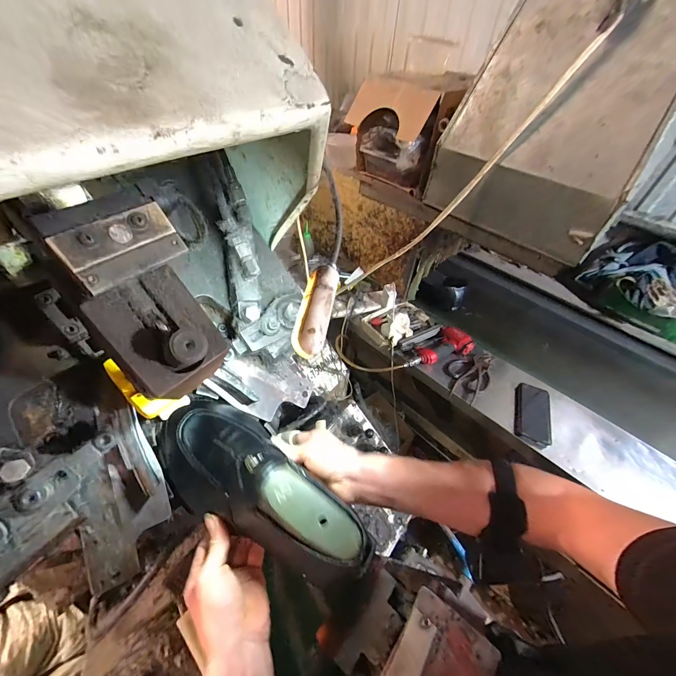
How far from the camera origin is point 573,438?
812 mm

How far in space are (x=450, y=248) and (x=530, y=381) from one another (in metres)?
0.571

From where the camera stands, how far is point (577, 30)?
1.966ft

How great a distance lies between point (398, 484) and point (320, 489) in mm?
98

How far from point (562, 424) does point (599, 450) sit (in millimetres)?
93

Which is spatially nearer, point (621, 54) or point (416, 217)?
point (621, 54)

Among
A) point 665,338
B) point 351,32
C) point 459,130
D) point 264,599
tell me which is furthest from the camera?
point 351,32

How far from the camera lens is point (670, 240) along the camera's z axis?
104.4cm

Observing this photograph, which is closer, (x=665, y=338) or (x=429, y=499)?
(x=429, y=499)

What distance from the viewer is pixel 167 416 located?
0.411 meters

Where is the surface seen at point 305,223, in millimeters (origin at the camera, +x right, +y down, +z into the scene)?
(-135, -479, 1280)

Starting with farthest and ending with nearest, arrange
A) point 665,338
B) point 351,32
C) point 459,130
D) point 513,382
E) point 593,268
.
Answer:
point 351,32, point 593,268, point 665,338, point 513,382, point 459,130

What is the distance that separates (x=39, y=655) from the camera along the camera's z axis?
930 mm

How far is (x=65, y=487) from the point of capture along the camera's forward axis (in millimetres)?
271

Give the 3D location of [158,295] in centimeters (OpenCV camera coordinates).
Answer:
(-9.7, -2.3, 16.6)

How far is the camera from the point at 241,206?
386 millimetres

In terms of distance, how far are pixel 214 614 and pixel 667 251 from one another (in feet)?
5.164

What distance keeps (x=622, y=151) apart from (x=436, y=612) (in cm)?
90.4

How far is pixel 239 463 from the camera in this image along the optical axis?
0.345 m

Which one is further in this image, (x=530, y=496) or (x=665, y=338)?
(x=665, y=338)

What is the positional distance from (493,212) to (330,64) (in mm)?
1428

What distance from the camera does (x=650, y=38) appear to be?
1.848 ft

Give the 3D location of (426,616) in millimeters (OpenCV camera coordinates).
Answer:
(109, 342, 375)
